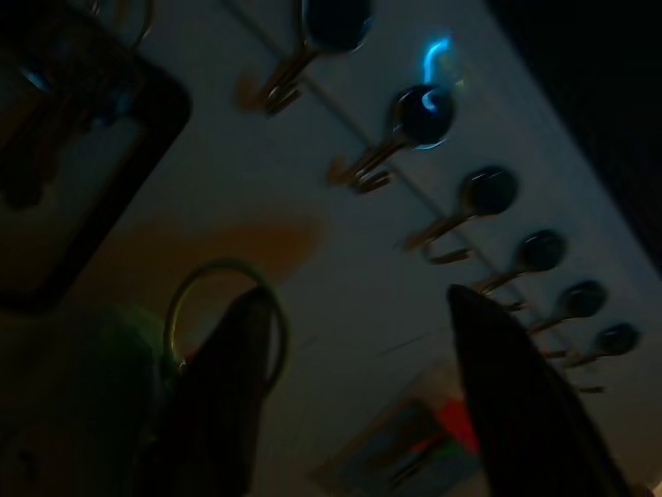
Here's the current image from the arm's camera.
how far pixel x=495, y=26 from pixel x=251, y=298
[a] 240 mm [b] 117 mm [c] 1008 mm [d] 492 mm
b
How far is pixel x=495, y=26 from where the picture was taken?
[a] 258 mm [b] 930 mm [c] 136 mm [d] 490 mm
c
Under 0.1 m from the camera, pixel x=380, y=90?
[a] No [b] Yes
a
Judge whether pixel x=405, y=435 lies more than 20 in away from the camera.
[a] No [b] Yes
a
